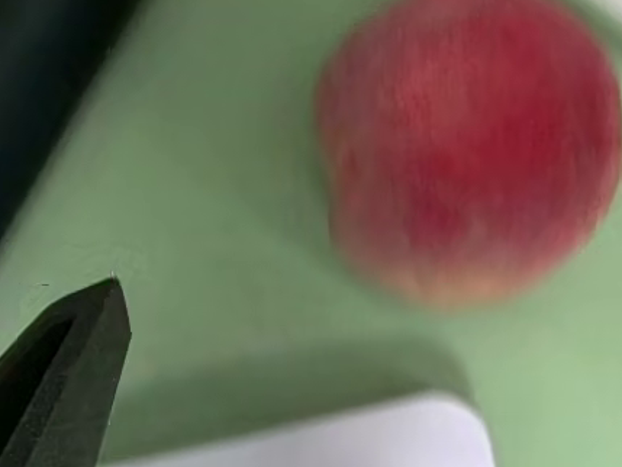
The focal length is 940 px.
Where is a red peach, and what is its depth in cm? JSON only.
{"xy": [469, 92], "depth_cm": 18.0}
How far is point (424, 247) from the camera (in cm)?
19.2
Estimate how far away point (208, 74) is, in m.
0.242
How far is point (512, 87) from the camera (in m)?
0.181
